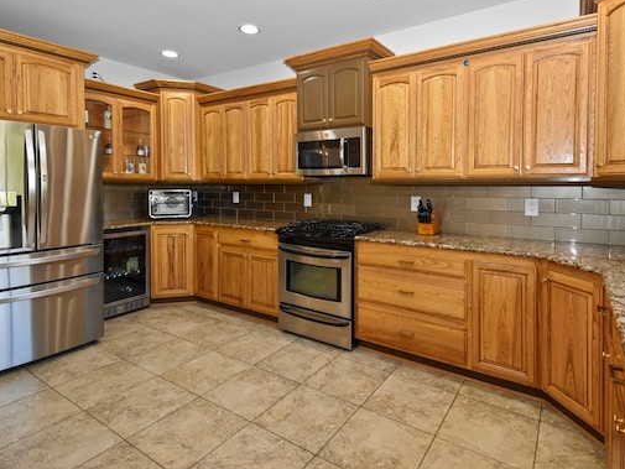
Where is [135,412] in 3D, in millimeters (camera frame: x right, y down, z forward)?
(-999, 1013, 2260)

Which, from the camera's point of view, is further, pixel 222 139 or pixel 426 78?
pixel 222 139

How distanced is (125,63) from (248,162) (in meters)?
1.84

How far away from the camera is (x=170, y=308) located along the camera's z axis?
4146 millimetres

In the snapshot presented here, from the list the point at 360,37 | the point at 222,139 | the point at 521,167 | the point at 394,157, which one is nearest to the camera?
the point at 521,167

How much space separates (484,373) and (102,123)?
402cm

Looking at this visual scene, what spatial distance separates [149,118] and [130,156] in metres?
0.46

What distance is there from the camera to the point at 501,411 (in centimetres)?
215

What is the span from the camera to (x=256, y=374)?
8.81 ft

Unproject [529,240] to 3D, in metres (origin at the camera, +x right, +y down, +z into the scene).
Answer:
(1.55, 0.04, 2.64)

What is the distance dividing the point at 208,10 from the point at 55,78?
4.41ft

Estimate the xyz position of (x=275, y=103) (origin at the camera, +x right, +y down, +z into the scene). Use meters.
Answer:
(-0.35, -1.27, 3.72)

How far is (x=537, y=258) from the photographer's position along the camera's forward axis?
215cm

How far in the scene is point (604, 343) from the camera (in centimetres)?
159

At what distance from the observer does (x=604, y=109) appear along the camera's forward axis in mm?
1943

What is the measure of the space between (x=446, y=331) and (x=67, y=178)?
295 cm

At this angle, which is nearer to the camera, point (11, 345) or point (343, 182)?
point (11, 345)

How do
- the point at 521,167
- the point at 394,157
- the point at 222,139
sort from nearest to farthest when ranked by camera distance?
the point at 521,167 < the point at 394,157 < the point at 222,139

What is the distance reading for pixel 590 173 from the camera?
2166 mm

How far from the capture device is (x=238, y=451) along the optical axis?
191cm

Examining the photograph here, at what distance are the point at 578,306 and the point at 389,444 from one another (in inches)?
47.2

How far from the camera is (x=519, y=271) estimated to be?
2.24 meters
